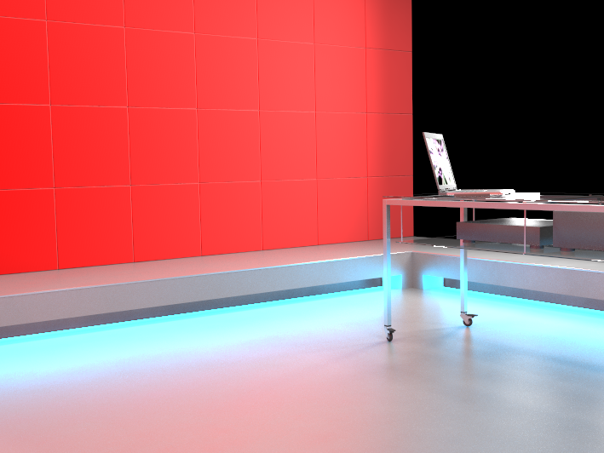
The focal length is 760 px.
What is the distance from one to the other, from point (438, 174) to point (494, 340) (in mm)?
850

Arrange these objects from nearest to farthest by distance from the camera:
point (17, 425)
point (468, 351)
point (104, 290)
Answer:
point (17, 425) < point (468, 351) < point (104, 290)

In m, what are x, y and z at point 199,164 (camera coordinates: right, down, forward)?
(-0.69, -0.42, 5.09)

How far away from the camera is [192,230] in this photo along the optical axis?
5.08 m

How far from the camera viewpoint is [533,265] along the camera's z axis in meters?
4.41

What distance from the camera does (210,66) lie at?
510cm

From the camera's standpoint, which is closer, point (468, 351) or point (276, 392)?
point (276, 392)

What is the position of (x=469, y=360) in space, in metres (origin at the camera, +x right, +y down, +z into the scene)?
(0.71, 0.57, 3.25)

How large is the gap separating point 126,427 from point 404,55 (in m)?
4.46

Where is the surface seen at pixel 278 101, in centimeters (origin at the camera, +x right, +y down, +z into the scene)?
(-17, -90, 545)

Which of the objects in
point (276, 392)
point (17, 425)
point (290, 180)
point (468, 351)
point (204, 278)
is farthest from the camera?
point (290, 180)

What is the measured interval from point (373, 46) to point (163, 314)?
2.85 m

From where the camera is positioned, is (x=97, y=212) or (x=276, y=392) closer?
(x=276, y=392)

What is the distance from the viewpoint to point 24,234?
4407mm

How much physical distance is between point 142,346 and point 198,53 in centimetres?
228

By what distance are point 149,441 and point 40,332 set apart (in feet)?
6.03

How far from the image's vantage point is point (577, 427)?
2411 mm

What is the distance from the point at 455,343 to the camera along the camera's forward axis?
3561mm

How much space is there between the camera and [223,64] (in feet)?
16.9

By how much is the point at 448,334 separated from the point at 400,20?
10.5 feet

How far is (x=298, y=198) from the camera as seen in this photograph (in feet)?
18.4

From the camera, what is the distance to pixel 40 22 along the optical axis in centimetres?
441

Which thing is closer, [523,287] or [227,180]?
[523,287]
